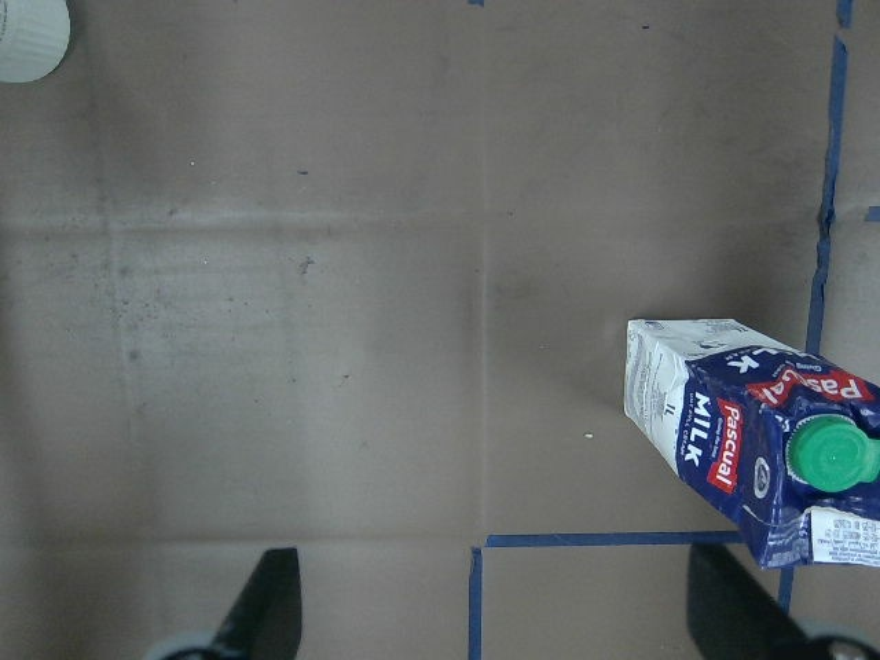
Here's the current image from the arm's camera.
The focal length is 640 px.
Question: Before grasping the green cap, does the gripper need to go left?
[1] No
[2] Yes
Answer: [1]

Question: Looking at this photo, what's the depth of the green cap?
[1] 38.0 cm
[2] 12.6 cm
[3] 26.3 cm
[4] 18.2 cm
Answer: [3]

